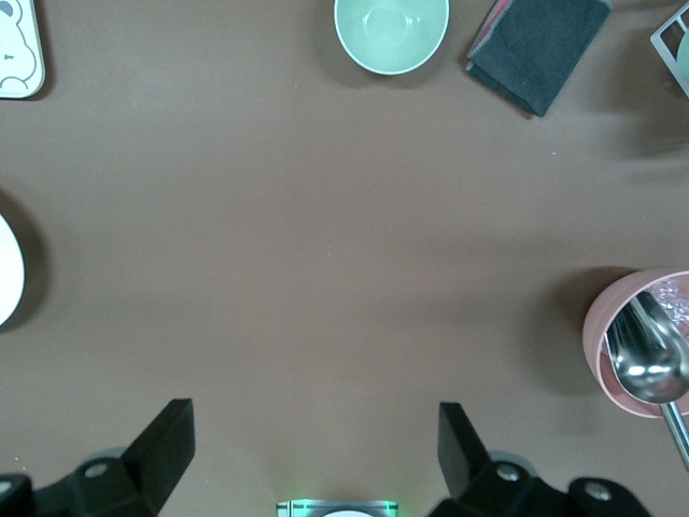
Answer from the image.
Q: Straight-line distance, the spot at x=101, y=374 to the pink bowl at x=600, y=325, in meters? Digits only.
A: 0.673
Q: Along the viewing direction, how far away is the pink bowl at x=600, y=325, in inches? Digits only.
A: 20.1
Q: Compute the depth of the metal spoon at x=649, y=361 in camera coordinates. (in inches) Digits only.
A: 20.8
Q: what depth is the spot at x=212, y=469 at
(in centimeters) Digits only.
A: 63.6
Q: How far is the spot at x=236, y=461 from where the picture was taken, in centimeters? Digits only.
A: 63.3
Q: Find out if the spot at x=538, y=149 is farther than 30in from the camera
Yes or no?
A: No
